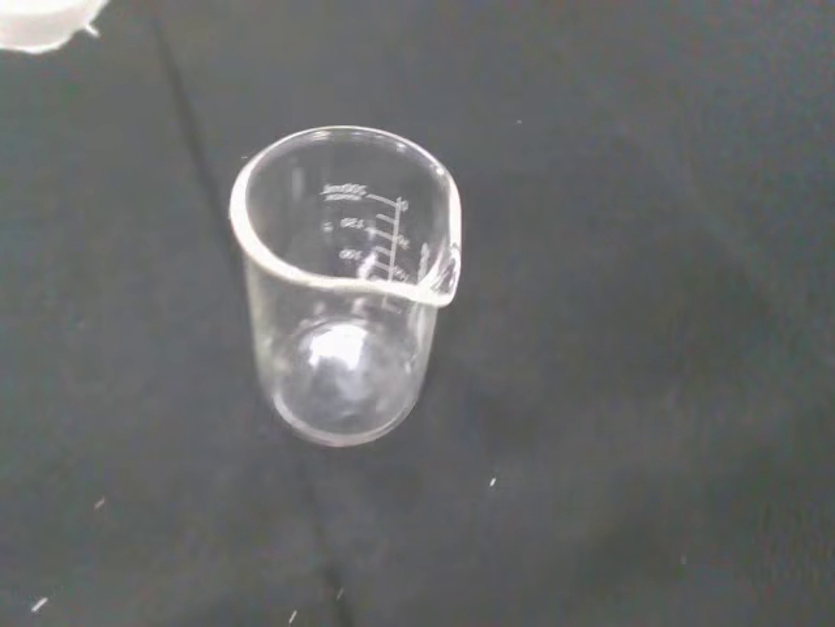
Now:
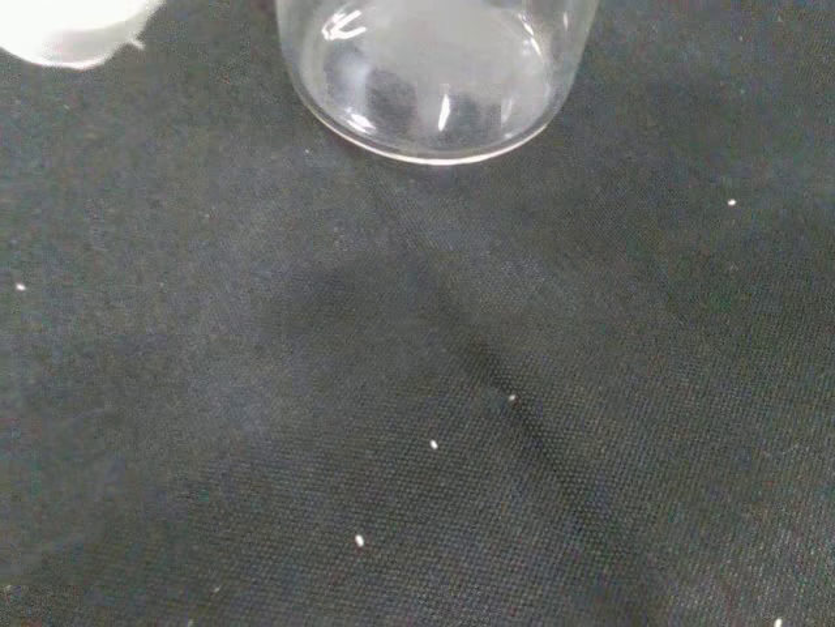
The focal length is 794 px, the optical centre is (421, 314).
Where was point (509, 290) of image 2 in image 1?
[356, 523]
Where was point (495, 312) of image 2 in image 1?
[345, 537]
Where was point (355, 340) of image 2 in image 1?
[264, 547]
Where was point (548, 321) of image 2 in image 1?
[373, 545]
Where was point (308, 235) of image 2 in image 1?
[250, 478]
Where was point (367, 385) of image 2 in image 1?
[265, 575]
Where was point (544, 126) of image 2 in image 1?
[403, 414]
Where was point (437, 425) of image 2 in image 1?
[298, 602]
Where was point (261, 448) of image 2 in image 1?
[203, 606]
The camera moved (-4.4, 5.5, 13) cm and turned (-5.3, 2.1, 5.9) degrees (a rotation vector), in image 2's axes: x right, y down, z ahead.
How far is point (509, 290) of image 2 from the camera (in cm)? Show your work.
Match in image 1: (356, 523)
Lens distortion: small
With the camera's turn undone = (356, 523) rotated by (5.3, -2.1, -5.9) degrees = (346, 454)
Parallax in y = 454 - 290 = 164 px
Pixels from centre = 454 - 314 = 140 px
Depth = (focal length * move down - pixels from centre * move ahead) / parallax = (794 * 5.5 - 140 * 13) / 164 = (4367 - 1820) / 164 = 2547 / 164 = 15.5 cm
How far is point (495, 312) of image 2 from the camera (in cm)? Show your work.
Match in image 1: (345, 537)
Lens distortion: small
With the camera's turn undone = (345, 537) rotated by (5.3, -2.1, -5.9) degrees = (337, 468)
Parallax in x = 337 - 495 = -158 px
Pixels from centre = 337 - 421 = -84 px
Depth = (focal length * move right - pixels from centre * move ahead) / parallax = (794 * (-4.4) - (-84) * 13) / (-158) = (-3493.6 - (-1092)) / (-158) = -2401.6 / (-158) = 15.2 cm
